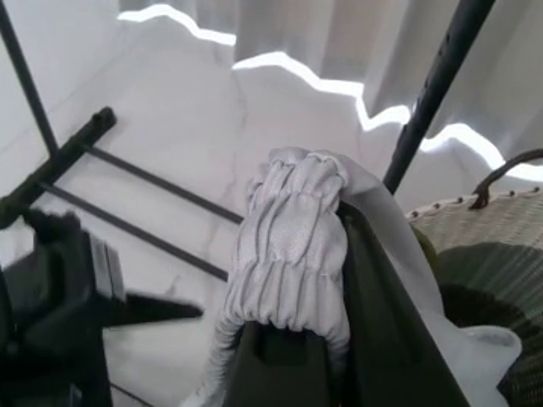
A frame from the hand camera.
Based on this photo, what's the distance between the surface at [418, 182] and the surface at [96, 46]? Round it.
1.0 m
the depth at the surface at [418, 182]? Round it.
1.3 m
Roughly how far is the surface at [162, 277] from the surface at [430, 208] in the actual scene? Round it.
0.6 m
